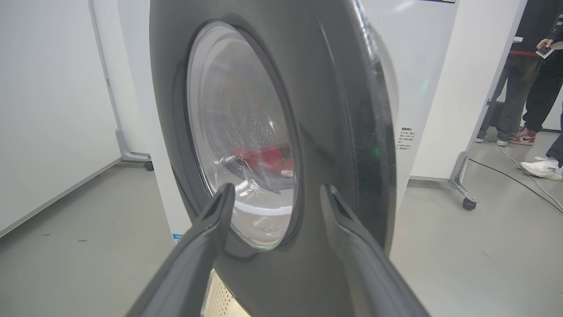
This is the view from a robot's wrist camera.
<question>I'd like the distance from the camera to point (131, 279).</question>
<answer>609mm</answer>
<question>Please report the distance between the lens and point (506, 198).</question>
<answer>1095mm</answer>
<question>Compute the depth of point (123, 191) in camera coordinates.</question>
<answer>1023mm</answer>
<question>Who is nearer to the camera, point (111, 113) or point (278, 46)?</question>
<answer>point (278, 46)</answer>
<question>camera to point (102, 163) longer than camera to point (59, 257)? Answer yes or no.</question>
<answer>yes</answer>
